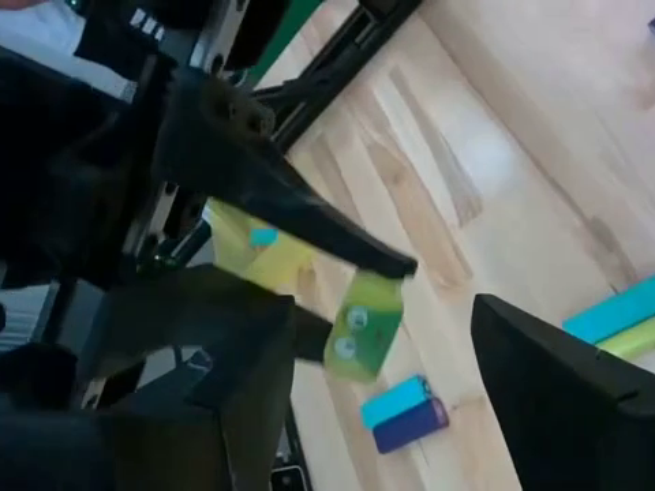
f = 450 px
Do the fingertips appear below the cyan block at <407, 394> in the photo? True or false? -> false
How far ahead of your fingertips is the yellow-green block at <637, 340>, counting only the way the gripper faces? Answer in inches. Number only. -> 6.0
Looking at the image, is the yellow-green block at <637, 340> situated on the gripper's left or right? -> right
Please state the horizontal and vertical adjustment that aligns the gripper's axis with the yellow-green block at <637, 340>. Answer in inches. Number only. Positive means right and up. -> 6.9, -4.2
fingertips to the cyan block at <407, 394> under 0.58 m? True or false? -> true
